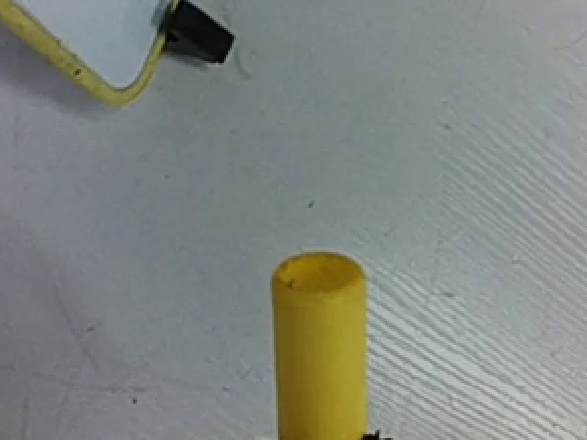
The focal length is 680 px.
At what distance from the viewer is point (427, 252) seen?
283 millimetres

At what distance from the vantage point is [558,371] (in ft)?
0.938

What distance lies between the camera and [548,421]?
11.12 inches

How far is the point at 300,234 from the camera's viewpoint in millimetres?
275

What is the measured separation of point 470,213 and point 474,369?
0.068m

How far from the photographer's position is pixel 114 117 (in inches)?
10.54

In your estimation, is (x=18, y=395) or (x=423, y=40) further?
(x=423, y=40)

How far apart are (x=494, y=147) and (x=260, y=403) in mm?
151

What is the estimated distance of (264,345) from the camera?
0.877 feet

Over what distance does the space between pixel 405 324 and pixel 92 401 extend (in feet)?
0.428

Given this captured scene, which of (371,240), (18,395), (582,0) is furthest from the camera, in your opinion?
(582,0)

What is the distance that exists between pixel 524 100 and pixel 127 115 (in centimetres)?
17.9

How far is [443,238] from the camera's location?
285 millimetres

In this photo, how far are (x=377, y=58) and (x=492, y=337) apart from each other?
13.3 centimetres

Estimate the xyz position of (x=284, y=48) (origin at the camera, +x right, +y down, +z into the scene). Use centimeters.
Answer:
(-0.4, -7.3, 28.3)

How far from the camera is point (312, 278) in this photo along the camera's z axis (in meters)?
0.078

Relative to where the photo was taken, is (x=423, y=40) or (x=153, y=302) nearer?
(x=153, y=302)

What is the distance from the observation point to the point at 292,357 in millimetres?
79

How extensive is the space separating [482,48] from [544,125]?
47 millimetres

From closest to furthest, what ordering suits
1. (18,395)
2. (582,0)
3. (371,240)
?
1. (18,395)
2. (371,240)
3. (582,0)

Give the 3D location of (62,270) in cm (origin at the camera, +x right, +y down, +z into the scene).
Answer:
(-9.1, 2.2, 25.8)

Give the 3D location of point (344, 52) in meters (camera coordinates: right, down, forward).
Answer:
(0.022, -0.073, 0.287)

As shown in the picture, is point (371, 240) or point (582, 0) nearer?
point (371, 240)
